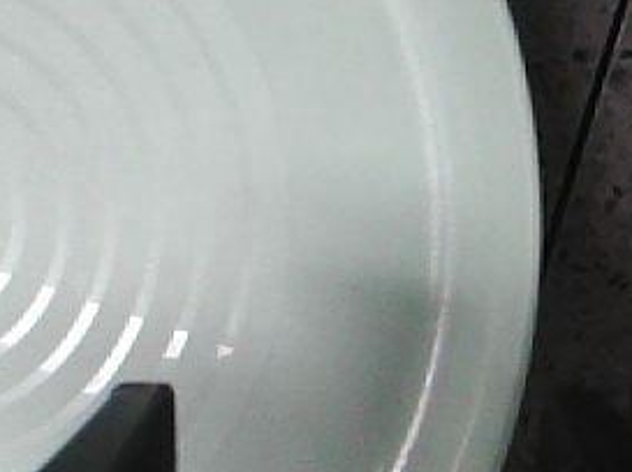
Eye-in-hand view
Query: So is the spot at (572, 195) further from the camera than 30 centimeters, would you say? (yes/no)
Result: no
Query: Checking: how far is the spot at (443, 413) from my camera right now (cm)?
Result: 12.4 centimeters or so.
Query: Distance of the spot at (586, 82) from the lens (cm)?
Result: The spot at (586, 82) sits about 15.8 centimeters away.
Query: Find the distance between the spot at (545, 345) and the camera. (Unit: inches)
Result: About 6.3 inches from the camera.
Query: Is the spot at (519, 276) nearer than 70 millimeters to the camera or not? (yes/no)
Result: no
